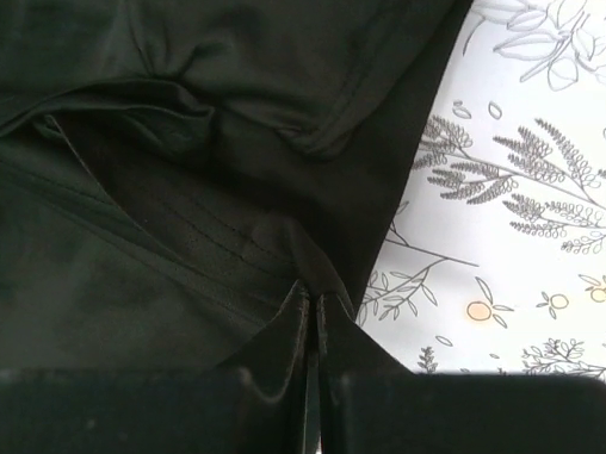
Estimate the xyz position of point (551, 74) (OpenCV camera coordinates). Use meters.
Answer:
(0.077, -0.047, 0.141)

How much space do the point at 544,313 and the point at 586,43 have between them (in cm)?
9.1

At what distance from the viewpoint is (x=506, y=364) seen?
0.579 feet

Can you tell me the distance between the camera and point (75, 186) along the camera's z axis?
0.189 m

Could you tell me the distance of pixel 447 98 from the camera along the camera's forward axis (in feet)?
0.503

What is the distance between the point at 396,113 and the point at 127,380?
139 millimetres

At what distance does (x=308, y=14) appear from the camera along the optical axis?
6.03 inches

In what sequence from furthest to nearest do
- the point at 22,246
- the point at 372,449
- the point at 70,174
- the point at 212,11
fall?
1. the point at 22,246
2. the point at 70,174
3. the point at 212,11
4. the point at 372,449

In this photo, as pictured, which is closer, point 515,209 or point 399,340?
point 515,209

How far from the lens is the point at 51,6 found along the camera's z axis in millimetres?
183

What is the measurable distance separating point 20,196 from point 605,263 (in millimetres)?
239

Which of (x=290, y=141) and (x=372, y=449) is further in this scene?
(x=290, y=141)

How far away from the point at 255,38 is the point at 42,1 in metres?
0.090

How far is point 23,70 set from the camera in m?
0.199

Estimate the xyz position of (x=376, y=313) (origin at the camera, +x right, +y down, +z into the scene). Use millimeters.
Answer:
(30, 35, 188)

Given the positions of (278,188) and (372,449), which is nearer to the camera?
(372,449)

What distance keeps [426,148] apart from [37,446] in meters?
0.149

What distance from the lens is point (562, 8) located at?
0.134 metres

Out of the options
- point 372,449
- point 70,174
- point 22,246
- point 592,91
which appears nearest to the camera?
point 372,449

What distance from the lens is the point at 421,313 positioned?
0.596 ft

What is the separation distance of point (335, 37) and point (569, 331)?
132mm

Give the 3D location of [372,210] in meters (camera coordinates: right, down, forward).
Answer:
(0.025, -0.006, 0.169)

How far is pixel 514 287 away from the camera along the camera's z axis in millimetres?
166
